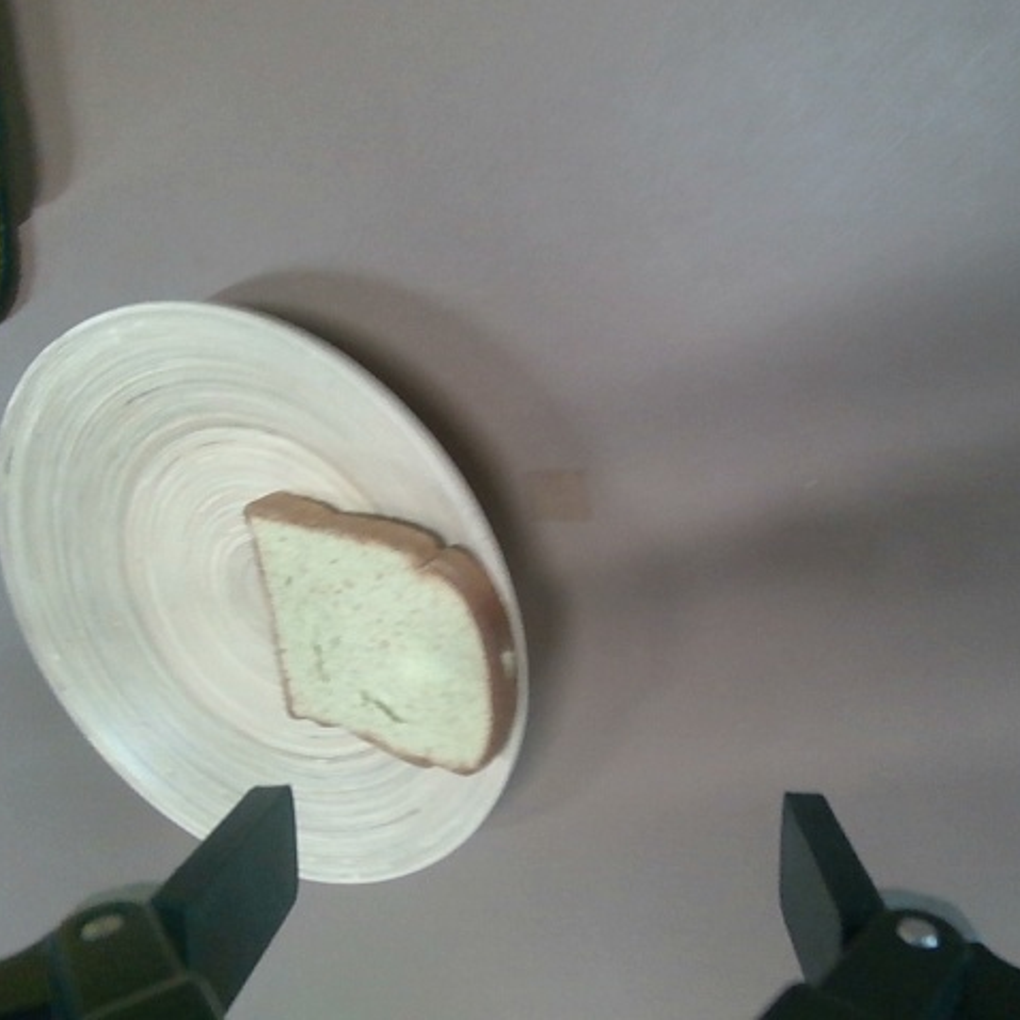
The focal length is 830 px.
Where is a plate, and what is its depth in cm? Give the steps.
Pixel: (165, 412)
Endpoints: (68, 331), (456, 849)
Size in pixels = √((456 - 68)² + (849 - 331)²) = 647 px
Actual size ≈ 29.3 cm
Depth = focal length · actual size / size in pixels = 830 · 29.3 / 647 = 37.6 cm
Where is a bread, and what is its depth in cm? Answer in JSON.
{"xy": [389, 615], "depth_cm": 34.8}
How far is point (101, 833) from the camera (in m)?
0.564
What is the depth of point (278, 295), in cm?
37.1
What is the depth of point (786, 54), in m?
0.275
